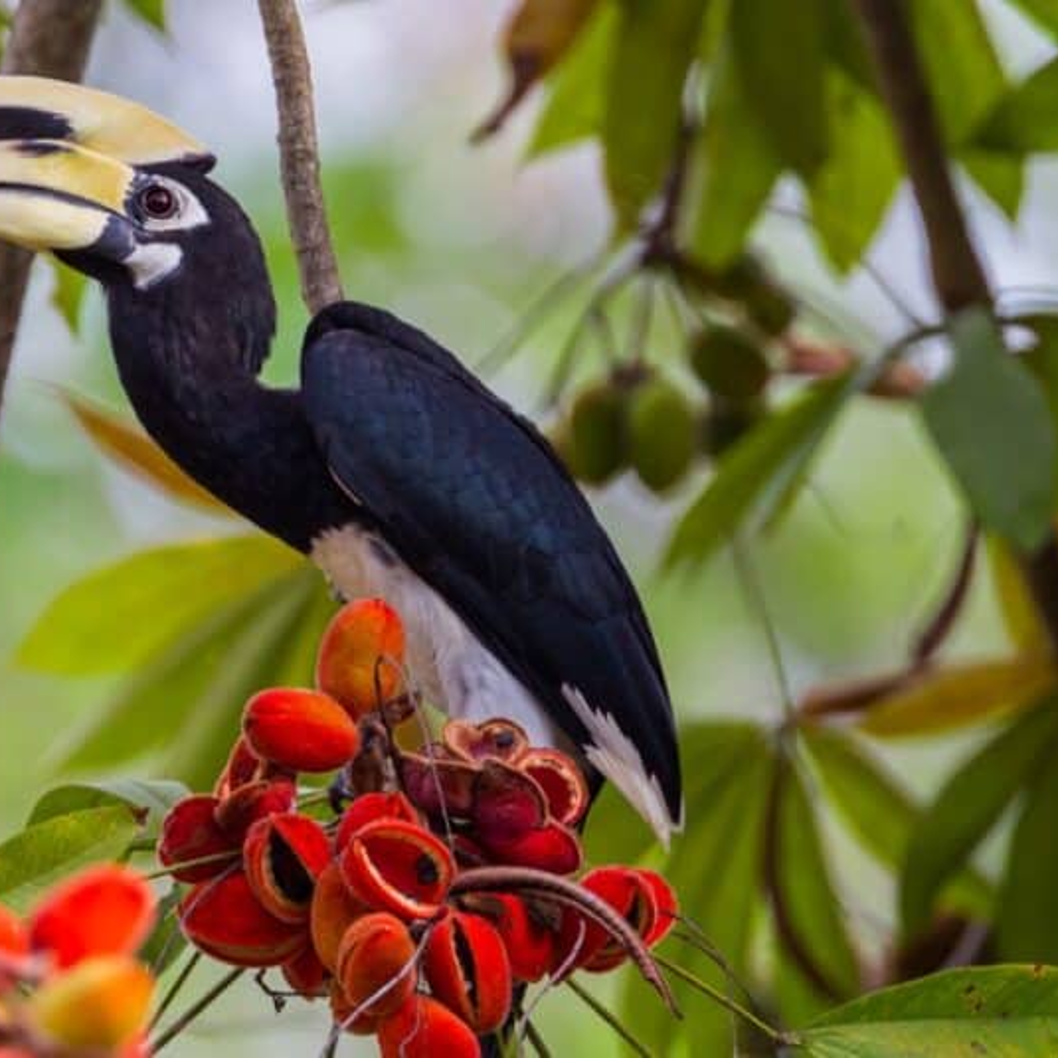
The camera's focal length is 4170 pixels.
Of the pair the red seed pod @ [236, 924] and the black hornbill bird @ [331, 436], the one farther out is the black hornbill bird.
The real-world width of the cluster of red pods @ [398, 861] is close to 0.6 feet.
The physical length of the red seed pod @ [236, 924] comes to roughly 0.2 feet.
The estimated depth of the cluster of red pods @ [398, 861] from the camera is 5.9 feet.
